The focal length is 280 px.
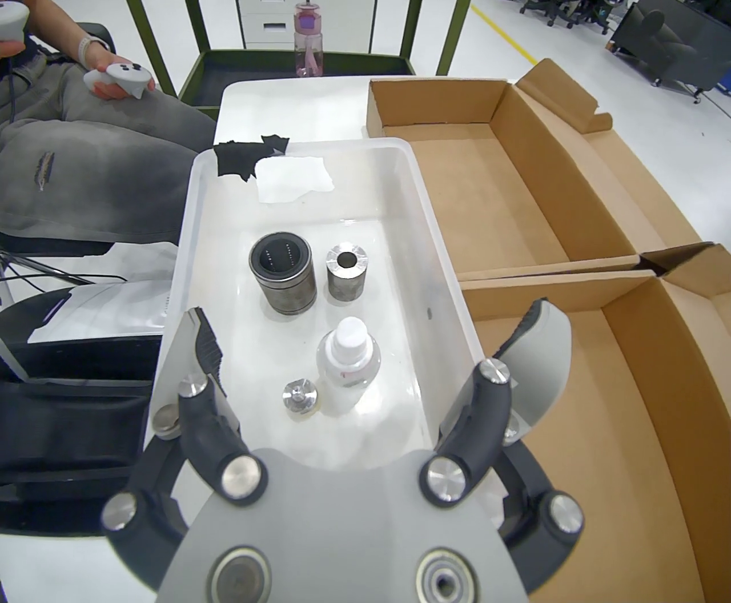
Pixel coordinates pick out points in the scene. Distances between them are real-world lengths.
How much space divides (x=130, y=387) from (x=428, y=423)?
23.30 inches

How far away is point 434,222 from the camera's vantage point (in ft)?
0.70

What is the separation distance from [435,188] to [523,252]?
138 mm

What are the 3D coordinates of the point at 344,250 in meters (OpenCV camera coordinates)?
(-0.012, -0.038, 0.254)

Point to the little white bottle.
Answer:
(348, 357)

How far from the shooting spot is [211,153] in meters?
0.24

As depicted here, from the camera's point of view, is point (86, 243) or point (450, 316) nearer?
point (450, 316)

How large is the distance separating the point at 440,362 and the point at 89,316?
639mm

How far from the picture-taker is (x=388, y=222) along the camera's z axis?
1.072ft

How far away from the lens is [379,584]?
0.142 ft

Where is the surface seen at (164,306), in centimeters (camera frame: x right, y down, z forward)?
(-36.5, 3.0, 50.9)

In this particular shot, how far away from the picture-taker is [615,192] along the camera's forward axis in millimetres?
360

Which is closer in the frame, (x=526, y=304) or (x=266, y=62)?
(x=526, y=304)

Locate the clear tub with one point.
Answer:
(448,285)

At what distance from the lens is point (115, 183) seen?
0.42m

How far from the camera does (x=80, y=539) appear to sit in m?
0.34

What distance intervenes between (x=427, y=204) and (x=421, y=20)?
317.8 cm

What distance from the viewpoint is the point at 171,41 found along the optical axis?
1851 mm

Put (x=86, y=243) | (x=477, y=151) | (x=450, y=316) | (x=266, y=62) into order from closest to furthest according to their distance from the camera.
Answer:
(x=450, y=316) → (x=477, y=151) → (x=86, y=243) → (x=266, y=62)
